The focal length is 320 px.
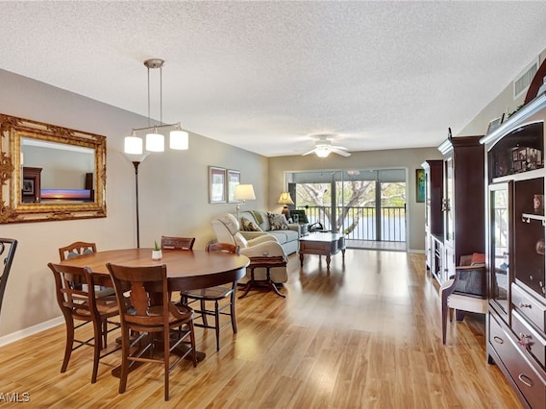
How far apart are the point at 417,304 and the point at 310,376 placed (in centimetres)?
204

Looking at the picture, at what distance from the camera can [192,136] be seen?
535 cm

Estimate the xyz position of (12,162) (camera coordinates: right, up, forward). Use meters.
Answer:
(-2.34, 0.38, 2.82)

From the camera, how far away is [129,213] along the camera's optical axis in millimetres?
4055

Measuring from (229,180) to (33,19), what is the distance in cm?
459

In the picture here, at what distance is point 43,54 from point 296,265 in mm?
4730

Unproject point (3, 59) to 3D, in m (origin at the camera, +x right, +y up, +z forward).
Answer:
(-2.19, 1.18, 2.55)

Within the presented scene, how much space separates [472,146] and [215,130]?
11.9 ft

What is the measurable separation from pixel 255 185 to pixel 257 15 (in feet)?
19.3

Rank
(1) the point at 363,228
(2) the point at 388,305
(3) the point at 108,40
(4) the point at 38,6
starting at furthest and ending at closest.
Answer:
1. (1) the point at 363,228
2. (2) the point at 388,305
3. (3) the point at 108,40
4. (4) the point at 38,6

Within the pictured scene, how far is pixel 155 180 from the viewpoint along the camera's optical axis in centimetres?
448

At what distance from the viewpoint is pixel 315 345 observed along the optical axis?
2721 millimetres

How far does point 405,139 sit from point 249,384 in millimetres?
5538

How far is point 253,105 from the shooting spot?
3.85 m

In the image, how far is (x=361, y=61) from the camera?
265 cm

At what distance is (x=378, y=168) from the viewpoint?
7.54 meters

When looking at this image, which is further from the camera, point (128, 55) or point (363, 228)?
point (363, 228)

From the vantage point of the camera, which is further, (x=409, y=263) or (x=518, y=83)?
(x=409, y=263)

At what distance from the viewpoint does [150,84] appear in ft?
10.3

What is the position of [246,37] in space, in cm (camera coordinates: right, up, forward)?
(-19, 118, 224)

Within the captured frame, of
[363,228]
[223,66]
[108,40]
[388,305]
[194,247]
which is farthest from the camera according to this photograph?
[363,228]

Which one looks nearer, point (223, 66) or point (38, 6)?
point (38, 6)

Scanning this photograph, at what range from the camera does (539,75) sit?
7.01 feet
